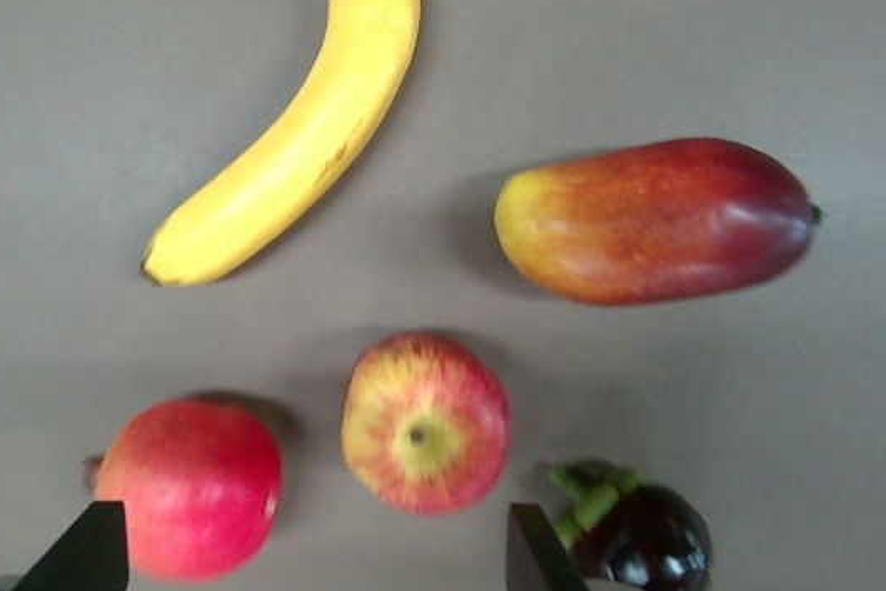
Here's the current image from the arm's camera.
Suppose the picture is spun 180°: on which side of the elongated red-yellow fruit @ (x=698, y=216) does the yellow banana land, right or left?

Right.

In this photo, which edge of the yellow banana faces toward the apple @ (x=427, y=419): right or left?

Right.

Does moving the apple a short way to the left in the image take it farther from the elongated red-yellow fruit @ (x=698, y=216)?

Yes.

In top-left-origin pixel coordinates, is the y of the elongated red-yellow fruit @ (x=698, y=216) minus the y of the apple negative or positive?

Negative.

